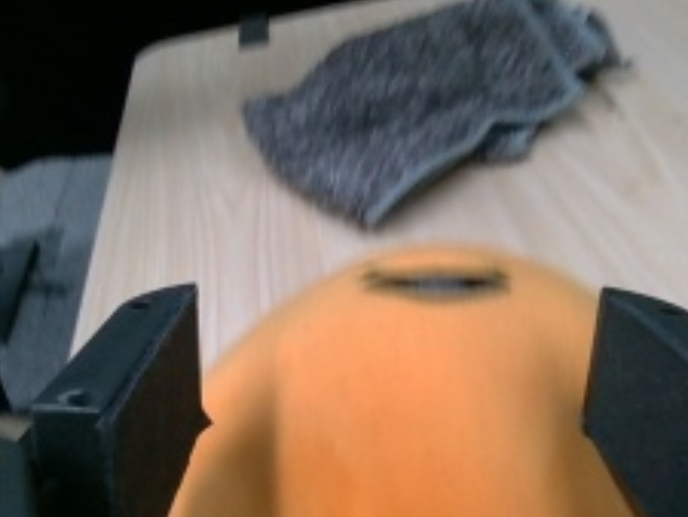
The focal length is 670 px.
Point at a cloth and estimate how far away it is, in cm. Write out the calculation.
Pixel: (435, 93)
Endpoints: (275, 174), (598, 20)
Size in pixels = √((598 − 275)² + (174 − 20)²) = 358 px
Real size ≈ 17.5 cm
Distance from the camera = focal length × real size ÷ size in pixels = 670 × 17.5 ÷ 358 = 32.8 cm
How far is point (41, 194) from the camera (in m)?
1.641
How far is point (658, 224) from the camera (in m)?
0.267
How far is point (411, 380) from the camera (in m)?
0.104
